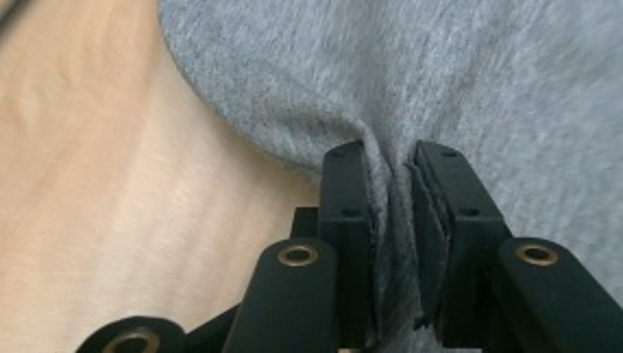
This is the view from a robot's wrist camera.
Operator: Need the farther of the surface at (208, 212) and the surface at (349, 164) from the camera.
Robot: That's the surface at (208, 212).
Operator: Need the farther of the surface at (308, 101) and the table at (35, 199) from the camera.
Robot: That's the table at (35, 199).
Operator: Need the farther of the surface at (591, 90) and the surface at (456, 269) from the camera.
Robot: That's the surface at (591, 90).
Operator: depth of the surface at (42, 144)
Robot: I'd say 139 millimetres.
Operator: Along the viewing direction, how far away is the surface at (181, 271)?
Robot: About 123 millimetres.
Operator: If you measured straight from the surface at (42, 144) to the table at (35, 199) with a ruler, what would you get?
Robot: Looks like 16 millimetres.
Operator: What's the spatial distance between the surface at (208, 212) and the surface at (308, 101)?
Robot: Around 41 millimetres.
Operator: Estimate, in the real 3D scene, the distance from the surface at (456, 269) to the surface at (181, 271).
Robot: About 74 millimetres apart.
